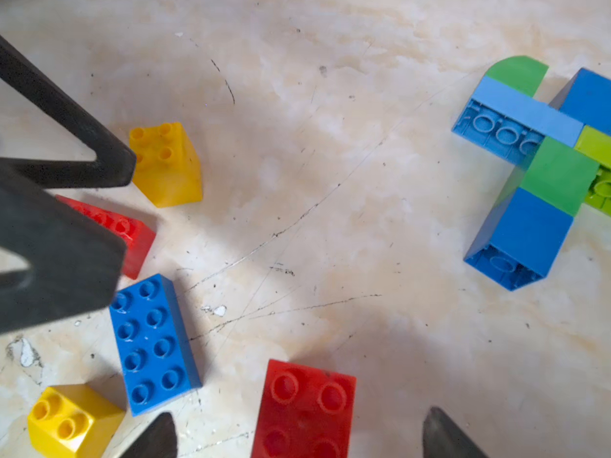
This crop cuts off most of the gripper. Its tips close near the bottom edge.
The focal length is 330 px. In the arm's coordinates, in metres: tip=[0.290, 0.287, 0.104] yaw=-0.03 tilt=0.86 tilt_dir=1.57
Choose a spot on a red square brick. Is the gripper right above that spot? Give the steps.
Red square brick: pixel (303, 419)
Going straight down, the gripper lands at: (295, 431)
Offset right in the picture ≈ 0.003 m
Offset up in the picture ≈ 0.003 m
Picture right, in the arm's axes = (cos(yaw), sin(yaw)) = (cos(-0.03), sin(-0.03)) = (1.000, -0.030)
Picture up, in the arm's axes = (-sin(yaw), cos(yaw)) = (0.030, 1.000)
Move = offset right × picture right + offset up × picture up = 0.003 × (1.000, -0.030) + 0.003 × (0.030, 1.000) = (0.003, 0.003) m
New position = tip + move = (0.290, 0.287) + (0.003, 0.003) = (0.293, 0.290) m
Distance to move = √(0.003² + 0.003²) = 0.004 m
Lined up (within 0.02 m)? 0.004 < 0.02, so yes
